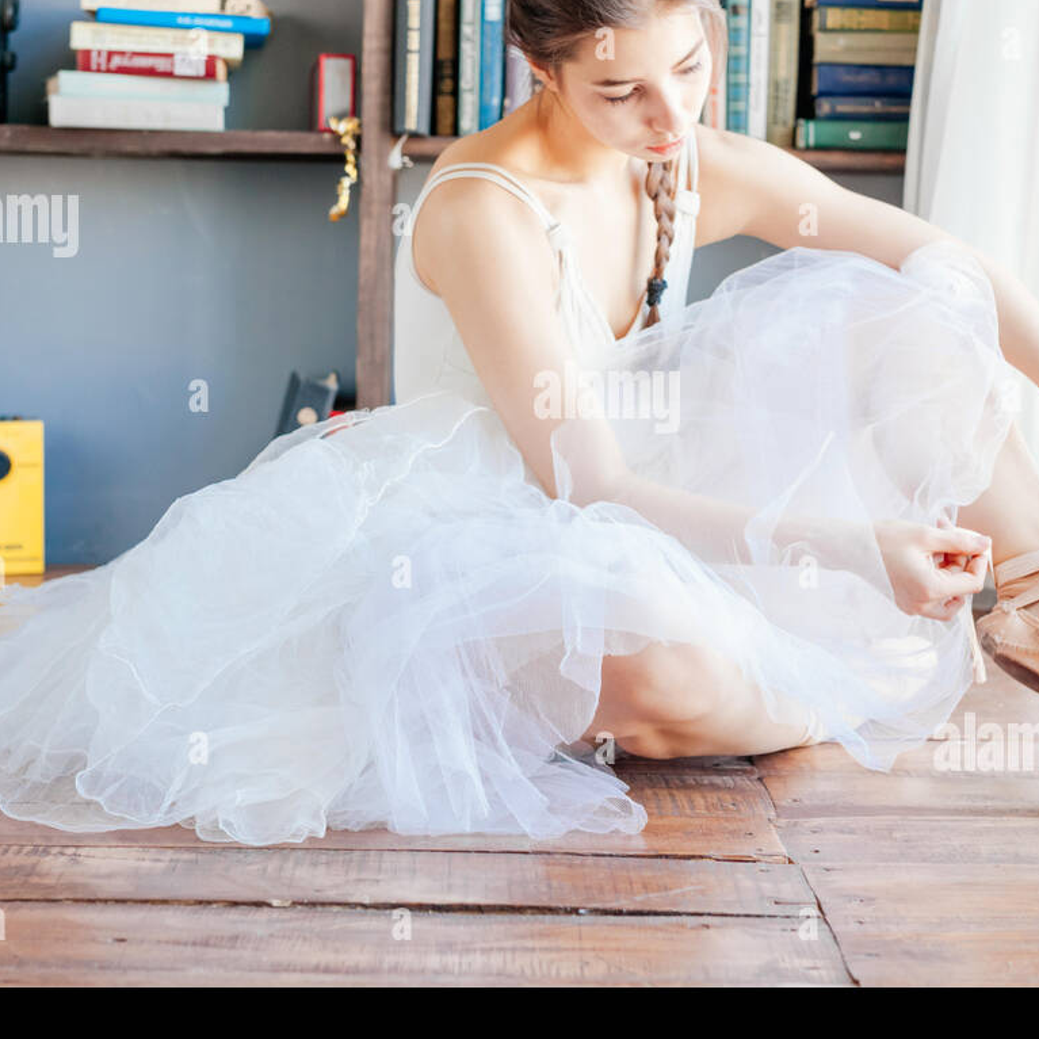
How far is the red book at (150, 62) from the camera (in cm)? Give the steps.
Edges: (75, 60), (226, 68)
True size ≈ 22.6 cm
Size in pixels = √((226 − 75)² + (68 − 60)²) = 151 px
Focal length ≈ 1480 px
Depth = focal length × true size ÷ size in pixels = 1480 × 22.6 ÷ 151 = 221.5 cm
